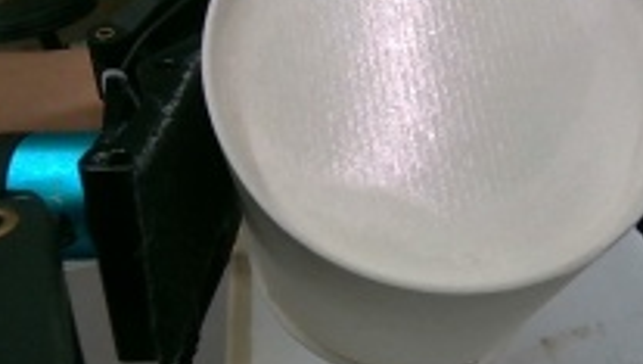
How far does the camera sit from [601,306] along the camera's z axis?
1.060ft

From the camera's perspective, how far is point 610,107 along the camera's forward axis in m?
0.086

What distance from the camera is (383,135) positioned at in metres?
0.088

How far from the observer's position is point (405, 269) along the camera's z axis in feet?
0.261

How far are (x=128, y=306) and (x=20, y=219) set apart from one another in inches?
0.67

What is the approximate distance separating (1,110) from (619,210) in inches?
13.19

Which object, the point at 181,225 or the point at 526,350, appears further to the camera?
the point at 526,350

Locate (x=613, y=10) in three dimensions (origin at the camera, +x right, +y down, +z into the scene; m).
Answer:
(0.041, -0.024, 0.090)

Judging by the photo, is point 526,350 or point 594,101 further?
point 526,350

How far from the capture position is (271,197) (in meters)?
0.084

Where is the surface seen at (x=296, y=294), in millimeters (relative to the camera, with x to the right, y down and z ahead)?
(-3, 16, 102)

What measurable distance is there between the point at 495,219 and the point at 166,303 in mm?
42

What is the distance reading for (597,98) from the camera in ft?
0.285

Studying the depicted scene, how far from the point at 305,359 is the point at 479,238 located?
0.910 ft

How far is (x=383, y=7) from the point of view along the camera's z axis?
0.302ft

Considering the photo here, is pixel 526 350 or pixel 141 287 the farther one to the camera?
pixel 526 350

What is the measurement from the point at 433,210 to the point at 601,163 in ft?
0.074

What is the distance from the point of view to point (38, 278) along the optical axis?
67 mm

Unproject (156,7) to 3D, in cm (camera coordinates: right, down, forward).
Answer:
(-4.3, -4.5, 17.6)

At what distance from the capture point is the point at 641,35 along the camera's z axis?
88 mm
